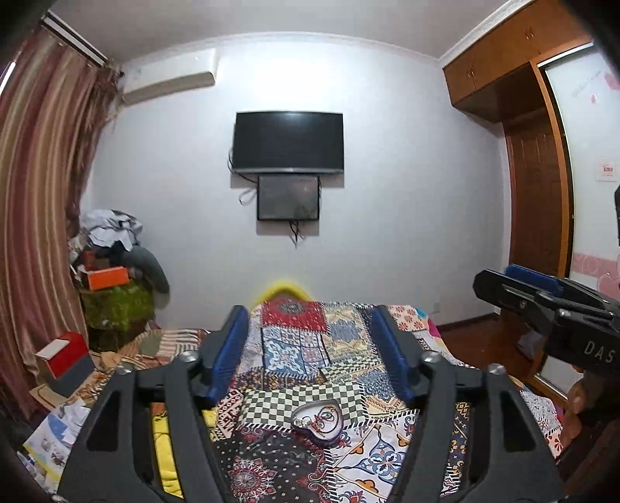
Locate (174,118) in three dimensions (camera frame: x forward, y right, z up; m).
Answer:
(1.373, -1.022, 0.977)

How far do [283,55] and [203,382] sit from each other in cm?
203.8

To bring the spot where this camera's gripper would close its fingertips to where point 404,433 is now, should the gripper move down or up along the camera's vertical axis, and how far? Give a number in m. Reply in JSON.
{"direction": "down", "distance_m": 0.313}

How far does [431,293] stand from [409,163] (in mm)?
1055

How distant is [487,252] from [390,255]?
3.513ft

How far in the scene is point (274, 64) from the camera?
139.4cm

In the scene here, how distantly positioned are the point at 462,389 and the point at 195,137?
71.46 inches

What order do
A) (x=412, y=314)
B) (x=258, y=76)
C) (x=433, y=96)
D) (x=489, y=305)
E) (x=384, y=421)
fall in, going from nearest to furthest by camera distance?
(x=384, y=421) → (x=412, y=314) → (x=258, y=76) → (x=433, y=96) → (x=489, y=305)

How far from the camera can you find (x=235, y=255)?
5.072 ft

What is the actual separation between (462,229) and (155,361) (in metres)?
2.234

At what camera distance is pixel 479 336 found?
1.661m

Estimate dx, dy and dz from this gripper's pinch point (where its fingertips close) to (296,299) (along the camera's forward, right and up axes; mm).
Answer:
(1485, -99, -314)

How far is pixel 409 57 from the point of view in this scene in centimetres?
147.9

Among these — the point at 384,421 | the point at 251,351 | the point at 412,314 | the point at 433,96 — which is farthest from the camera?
the point at 433,96

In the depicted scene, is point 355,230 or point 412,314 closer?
point 412,314

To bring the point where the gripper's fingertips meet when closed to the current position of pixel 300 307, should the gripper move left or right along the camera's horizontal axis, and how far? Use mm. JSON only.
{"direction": "left", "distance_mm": 38}

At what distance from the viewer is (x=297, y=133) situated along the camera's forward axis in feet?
4.695

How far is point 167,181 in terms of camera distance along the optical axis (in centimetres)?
142.6

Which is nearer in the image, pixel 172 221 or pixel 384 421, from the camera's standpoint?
pixel 384 421

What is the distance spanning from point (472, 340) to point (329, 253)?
4.903ft

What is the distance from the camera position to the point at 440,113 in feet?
5.161

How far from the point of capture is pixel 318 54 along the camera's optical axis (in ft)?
4.637

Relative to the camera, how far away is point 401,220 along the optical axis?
1638 millimetres

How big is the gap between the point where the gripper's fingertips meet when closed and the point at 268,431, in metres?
0.374

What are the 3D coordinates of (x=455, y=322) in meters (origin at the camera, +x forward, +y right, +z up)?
(1.846, 1.346, -0.684)

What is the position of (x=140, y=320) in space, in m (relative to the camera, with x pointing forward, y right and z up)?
(1.244, -1.135, -0.479)

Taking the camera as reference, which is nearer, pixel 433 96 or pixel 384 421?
pixel 384 421
